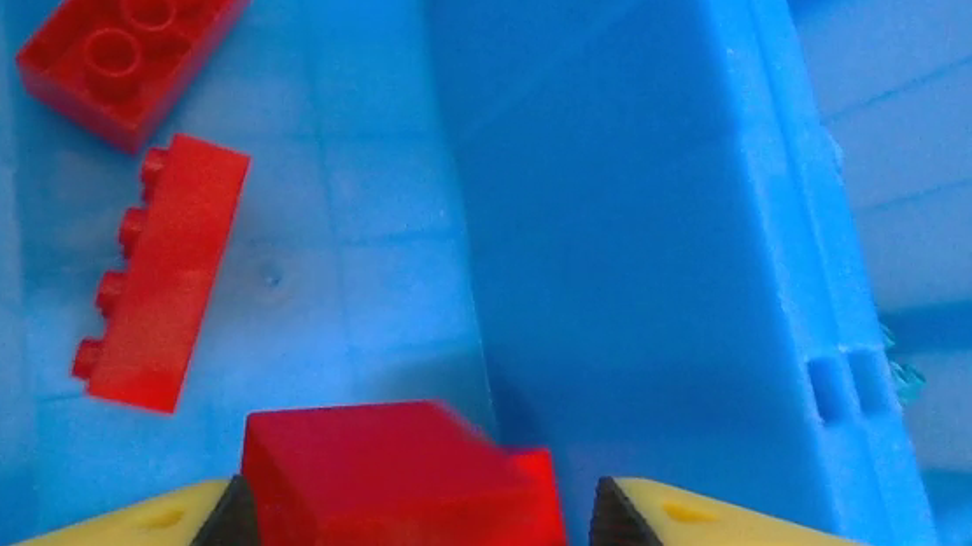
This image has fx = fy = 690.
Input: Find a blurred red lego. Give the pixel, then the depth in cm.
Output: (394, 529), 9.0 cm
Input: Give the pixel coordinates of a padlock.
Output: I can't answer that: there isn't a padlock in the photo.
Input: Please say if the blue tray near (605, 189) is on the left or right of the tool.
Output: I'm going with right.
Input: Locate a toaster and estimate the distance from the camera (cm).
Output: This image doesn't seem to have a toaster in it.
